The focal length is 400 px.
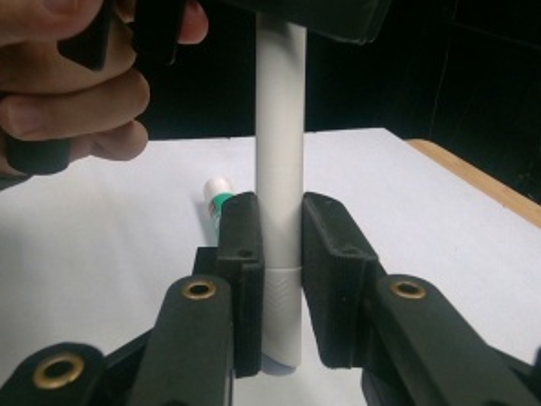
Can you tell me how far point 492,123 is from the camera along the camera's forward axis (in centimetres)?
140.8

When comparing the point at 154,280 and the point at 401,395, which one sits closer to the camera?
the point at 401,395

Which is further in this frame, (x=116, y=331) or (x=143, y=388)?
(x=116, y=331)

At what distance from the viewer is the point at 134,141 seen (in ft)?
0.541

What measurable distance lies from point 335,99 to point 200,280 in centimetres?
134.1

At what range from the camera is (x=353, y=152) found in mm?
498

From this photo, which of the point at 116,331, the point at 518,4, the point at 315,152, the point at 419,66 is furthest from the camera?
the point at 419,66

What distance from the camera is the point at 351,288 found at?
7.5 centimetres

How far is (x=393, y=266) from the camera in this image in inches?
12.90

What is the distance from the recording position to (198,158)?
1.340ft

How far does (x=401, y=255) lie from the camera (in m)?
0.342

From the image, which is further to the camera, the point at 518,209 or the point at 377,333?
the point at 518,209

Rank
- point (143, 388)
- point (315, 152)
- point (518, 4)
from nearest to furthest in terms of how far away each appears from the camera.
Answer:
point (143, 388) < point (315, 152) < point (518, 4)

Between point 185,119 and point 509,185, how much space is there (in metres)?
1.205

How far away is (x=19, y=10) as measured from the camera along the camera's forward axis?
0.092 meters

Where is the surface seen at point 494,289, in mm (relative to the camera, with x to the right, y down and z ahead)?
(176, 69, 330)

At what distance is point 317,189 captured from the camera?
40.5 centimetres

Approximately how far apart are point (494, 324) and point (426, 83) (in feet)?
4.107

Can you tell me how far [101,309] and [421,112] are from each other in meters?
1.417

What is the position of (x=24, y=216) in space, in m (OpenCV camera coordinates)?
(-0.183, 0.010, 0.279)

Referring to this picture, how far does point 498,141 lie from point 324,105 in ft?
2.057

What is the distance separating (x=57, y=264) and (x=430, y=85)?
1.402 m

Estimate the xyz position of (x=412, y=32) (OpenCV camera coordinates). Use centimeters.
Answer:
(44.9, -54.7, 130.5)
